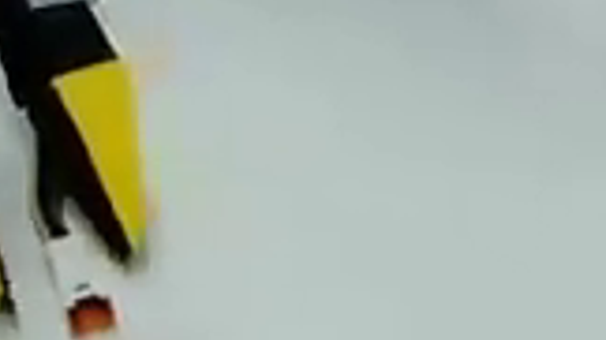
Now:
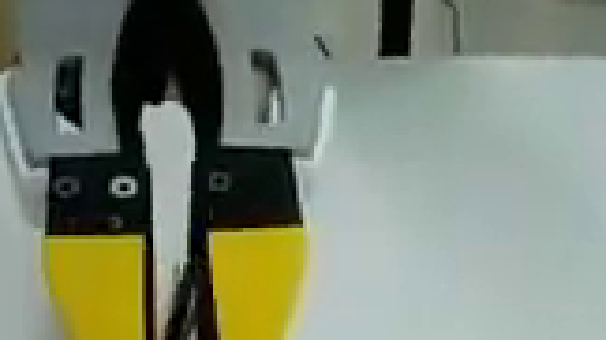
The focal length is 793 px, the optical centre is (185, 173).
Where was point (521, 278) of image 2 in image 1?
[369, 12]
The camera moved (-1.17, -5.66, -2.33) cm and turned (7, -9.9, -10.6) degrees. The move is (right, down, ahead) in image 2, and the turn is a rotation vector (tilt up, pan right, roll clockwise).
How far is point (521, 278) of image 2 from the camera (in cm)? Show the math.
Match in image 1: (369, 12)
Lens distortion: too large to triangulate
Estimated depth ≈ 33.4 cm
